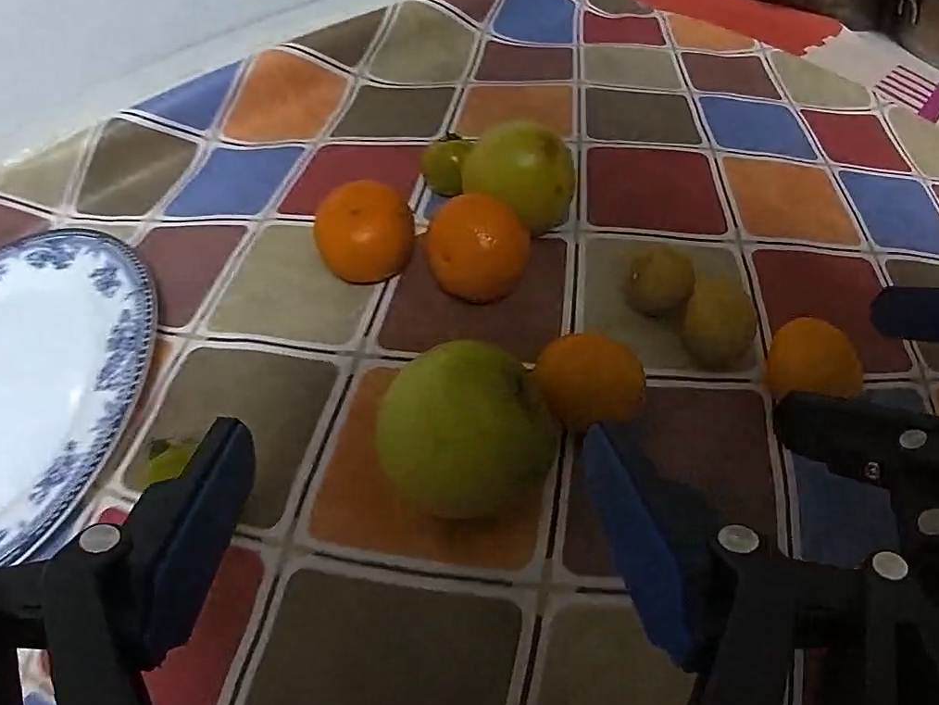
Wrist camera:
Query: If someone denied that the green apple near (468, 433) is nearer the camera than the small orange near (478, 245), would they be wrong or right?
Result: wrong
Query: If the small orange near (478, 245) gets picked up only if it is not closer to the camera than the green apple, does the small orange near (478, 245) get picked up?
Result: yes
